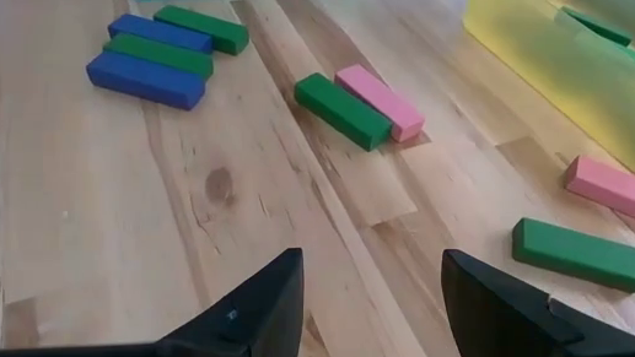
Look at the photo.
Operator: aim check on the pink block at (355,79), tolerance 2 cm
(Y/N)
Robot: N.
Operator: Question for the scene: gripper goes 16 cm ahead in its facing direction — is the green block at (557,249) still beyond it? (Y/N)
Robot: N.
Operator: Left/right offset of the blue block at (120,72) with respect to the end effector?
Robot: Left: 16.7 cm.
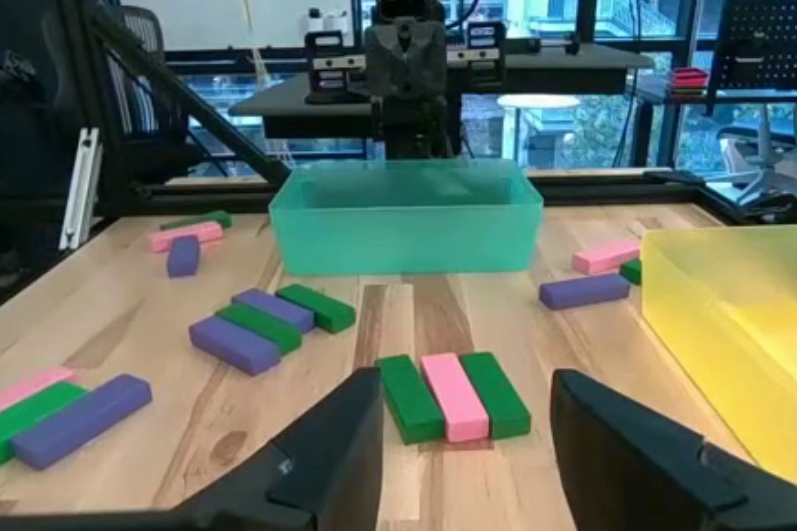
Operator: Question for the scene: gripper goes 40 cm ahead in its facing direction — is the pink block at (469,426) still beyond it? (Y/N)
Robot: N.
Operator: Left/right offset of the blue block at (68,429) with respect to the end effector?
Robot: Left: 21.4 cm.
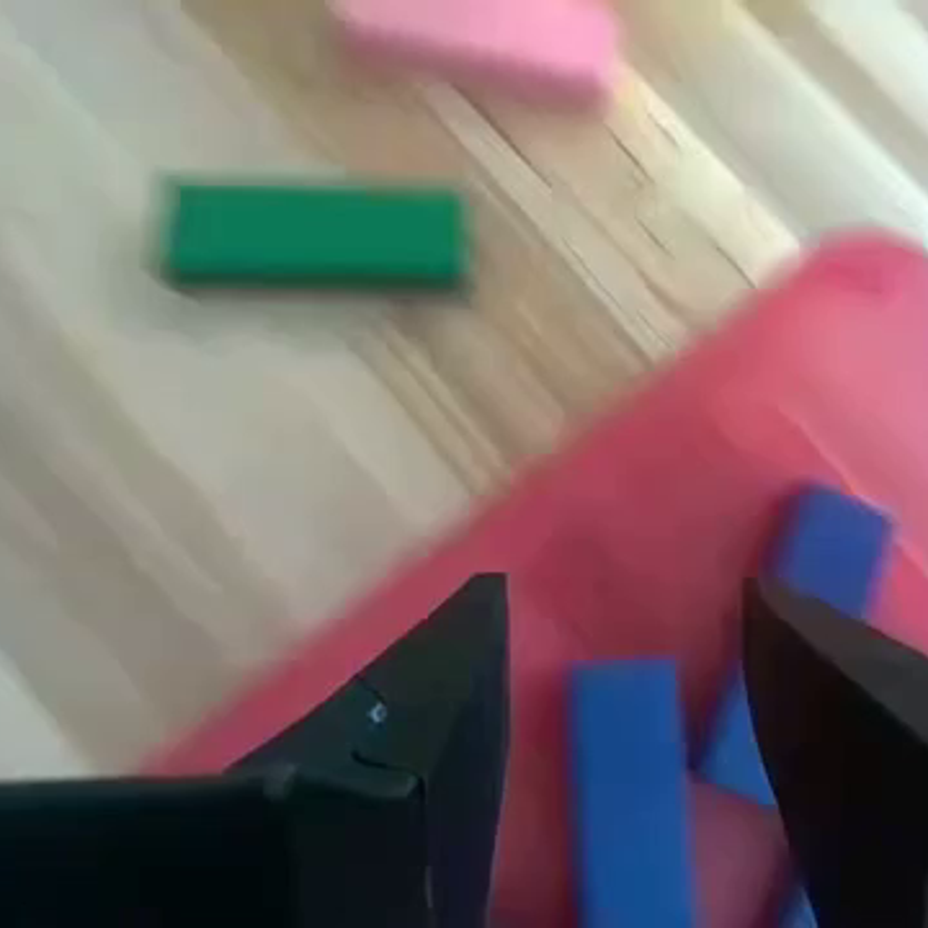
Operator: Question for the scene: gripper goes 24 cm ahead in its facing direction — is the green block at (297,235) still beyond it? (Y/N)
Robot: N.
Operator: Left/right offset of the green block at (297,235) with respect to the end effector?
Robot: Left: 7.6 cm.
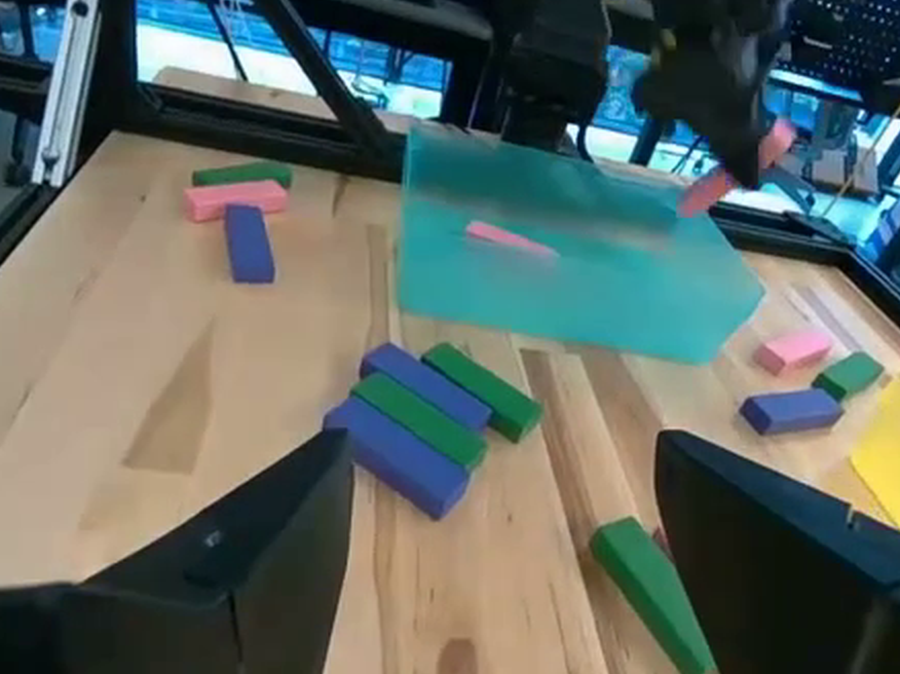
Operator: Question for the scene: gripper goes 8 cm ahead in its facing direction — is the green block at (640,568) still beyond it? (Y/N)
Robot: Y.
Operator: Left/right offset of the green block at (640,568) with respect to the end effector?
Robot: Right: 7.2 cm.
